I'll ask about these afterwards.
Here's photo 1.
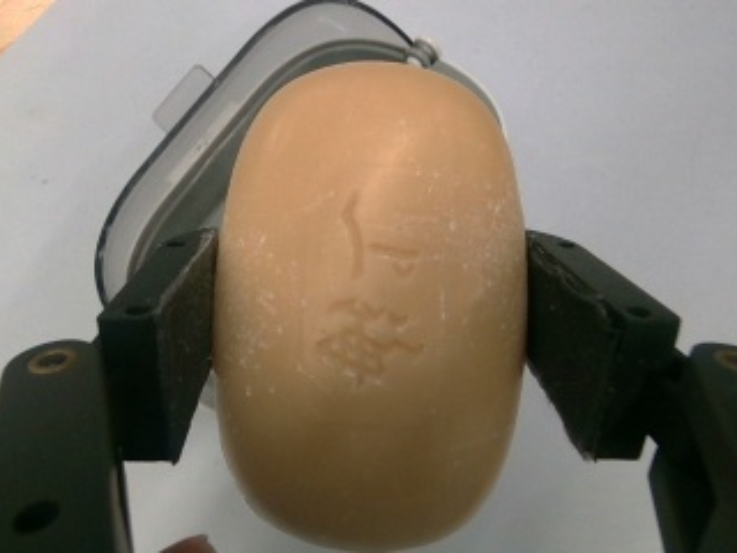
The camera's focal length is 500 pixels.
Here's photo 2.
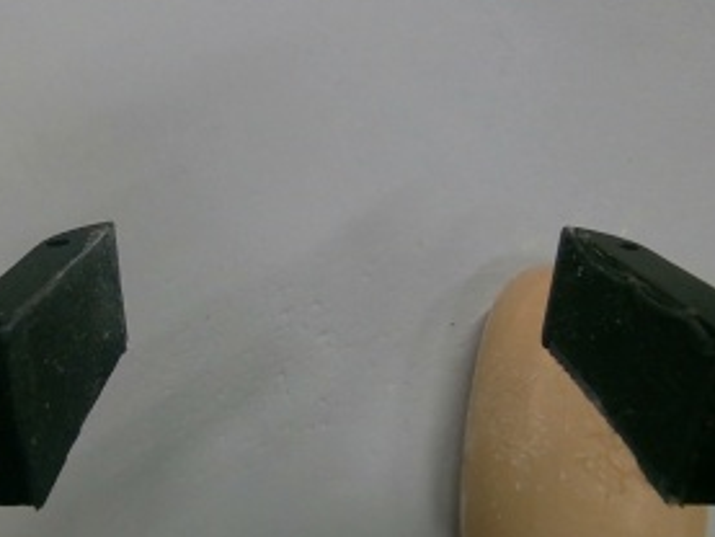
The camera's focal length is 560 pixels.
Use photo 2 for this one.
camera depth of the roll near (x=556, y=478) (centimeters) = 13.0
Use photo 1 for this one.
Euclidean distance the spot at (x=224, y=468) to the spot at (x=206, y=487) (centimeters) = 0.9
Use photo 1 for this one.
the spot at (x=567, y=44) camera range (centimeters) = 21.7
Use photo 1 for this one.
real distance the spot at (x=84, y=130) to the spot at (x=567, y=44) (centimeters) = 20.5
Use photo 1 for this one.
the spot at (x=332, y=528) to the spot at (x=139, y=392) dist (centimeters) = 3.9
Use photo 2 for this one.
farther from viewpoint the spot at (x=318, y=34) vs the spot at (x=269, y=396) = spot at (x=318, y=34)
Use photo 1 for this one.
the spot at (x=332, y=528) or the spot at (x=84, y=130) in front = spot at (x=332, y=528)
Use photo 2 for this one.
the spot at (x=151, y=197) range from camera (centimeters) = 16.3
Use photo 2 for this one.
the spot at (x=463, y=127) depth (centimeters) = 19.6
